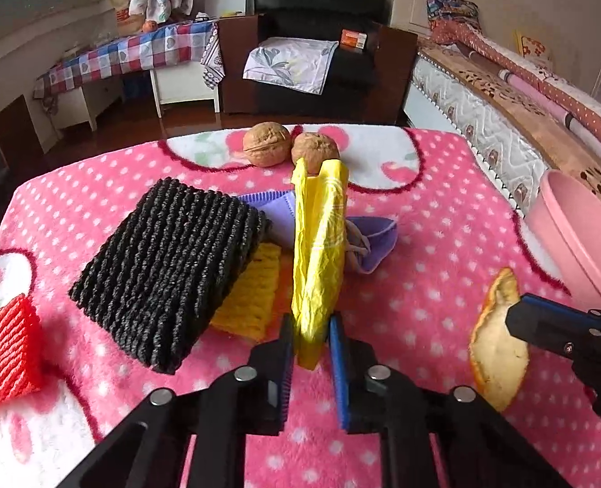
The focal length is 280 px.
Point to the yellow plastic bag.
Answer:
(317, 257)

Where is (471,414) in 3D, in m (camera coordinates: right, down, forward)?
(0.044, 0.044, 0.052)

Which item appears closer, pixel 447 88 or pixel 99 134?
pixel 447 88

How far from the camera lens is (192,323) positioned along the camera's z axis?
0.10 metres

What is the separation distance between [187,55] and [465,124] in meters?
1.28

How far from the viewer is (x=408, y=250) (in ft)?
0.58

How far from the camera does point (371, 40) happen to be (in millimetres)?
1105

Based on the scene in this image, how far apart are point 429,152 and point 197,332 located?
260mm

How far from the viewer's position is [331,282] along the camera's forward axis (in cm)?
11.8

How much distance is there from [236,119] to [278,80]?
325mm

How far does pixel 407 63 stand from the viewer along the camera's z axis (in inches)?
41.30

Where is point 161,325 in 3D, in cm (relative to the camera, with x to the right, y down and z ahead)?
(-5.4, 3.1, 9.5)

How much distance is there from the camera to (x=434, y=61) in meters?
0.88

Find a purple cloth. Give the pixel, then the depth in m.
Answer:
(371, 241), 0.157 m

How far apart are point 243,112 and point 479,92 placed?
3.663 feet

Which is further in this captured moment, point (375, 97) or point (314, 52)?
point (375, 97)

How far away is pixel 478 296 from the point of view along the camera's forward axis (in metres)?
0.15

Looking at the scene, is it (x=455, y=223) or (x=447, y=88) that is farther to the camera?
(x=447, y=88)

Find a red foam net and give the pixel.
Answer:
(2, 358)

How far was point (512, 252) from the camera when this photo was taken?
0.18 metres

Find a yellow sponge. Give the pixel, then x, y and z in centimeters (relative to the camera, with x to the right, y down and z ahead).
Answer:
(250,297), at (-2.5, 2.7, 13.5)
